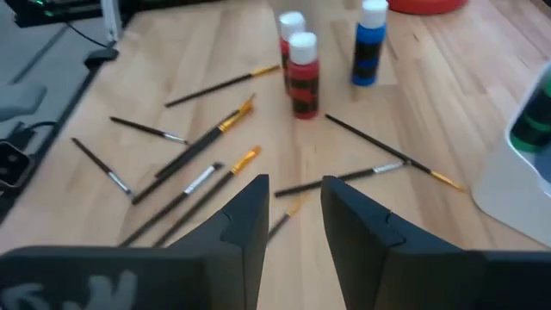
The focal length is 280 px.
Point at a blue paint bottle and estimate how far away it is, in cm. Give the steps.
Location: (370, 33)
Edge pixels: (356, 41), (381, 43)
Size in the image = sqrt((381 - 356)^2 + (43 - 41)^2) = 25 px
True size ≈ 2.8 cm
Distance = focal length * true size / size in the image = 280 * 2.8 / 25 = 31.4 cm
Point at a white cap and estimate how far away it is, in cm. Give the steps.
Location: (291, 18)
Edge pixels: (279, 26), (305, 24)
Size in the image = sqrt((305 - 279)^2 + (26 - 24)^2) = 26 px
True size ≈ 2.8 cm
Distance = focal length * true size / size in the image = 280 * 2.8 / 26 = 30.2 cm
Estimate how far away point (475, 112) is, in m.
0.32
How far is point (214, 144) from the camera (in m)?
0.34
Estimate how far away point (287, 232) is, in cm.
26.2
